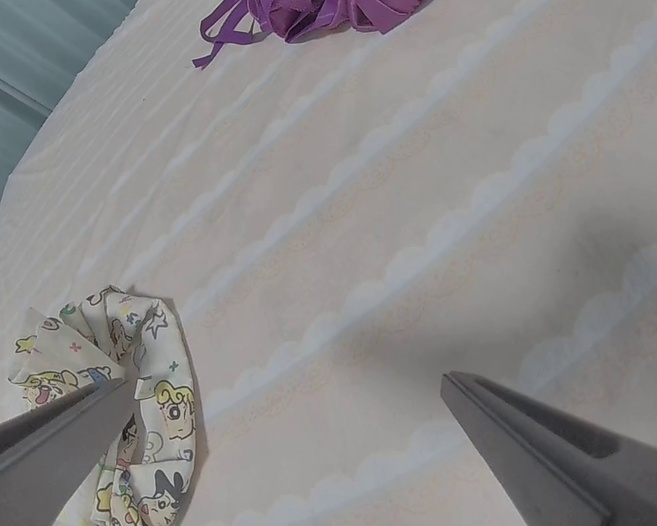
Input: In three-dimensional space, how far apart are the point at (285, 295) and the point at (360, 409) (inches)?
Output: 3.1 in
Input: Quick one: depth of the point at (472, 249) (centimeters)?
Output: 16.4 cm
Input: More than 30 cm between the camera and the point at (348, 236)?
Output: no
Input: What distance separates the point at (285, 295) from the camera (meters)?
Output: 0.208 m
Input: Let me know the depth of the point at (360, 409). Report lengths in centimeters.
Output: 16.7 cm
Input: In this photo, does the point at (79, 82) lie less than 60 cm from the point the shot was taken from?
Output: no
